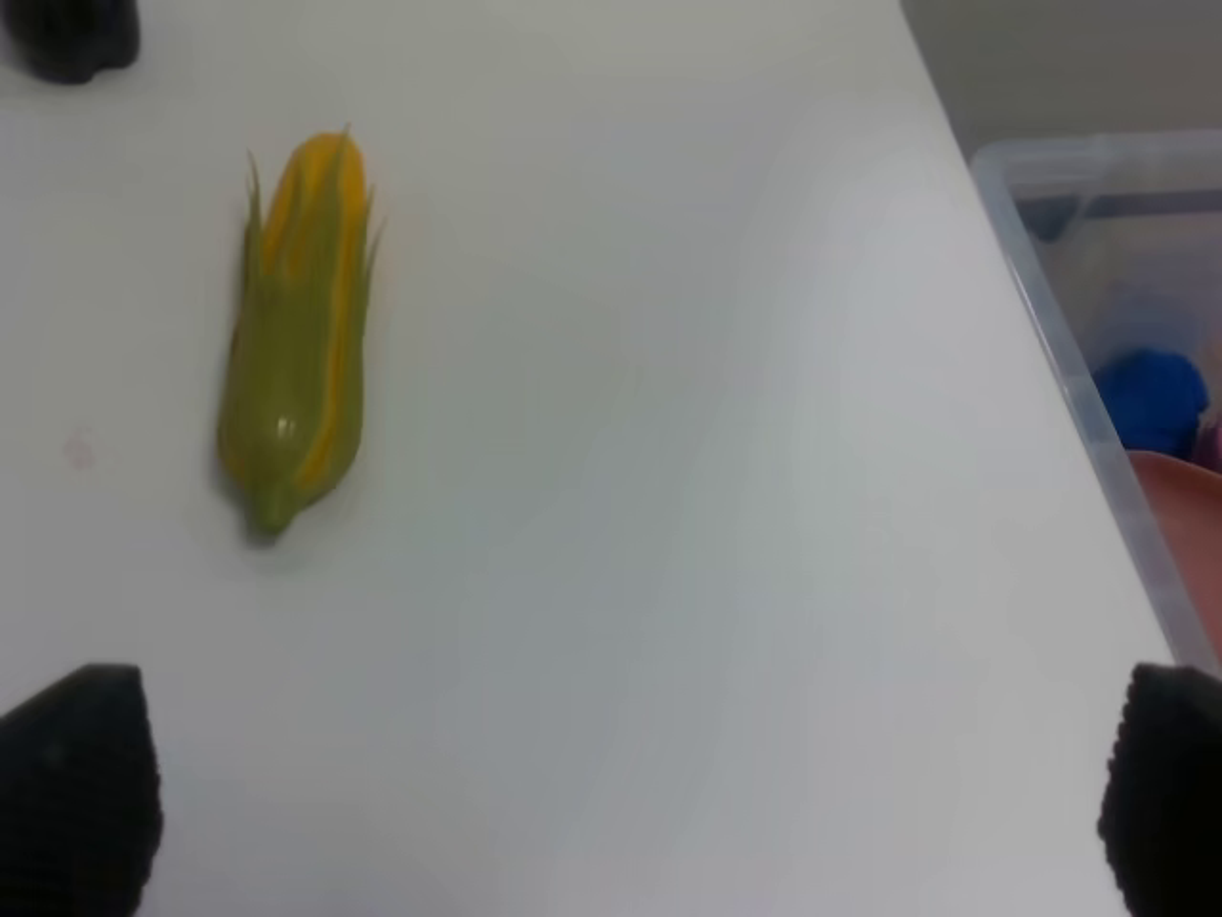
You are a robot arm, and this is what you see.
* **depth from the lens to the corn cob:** 41 cm
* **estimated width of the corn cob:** 5 cm
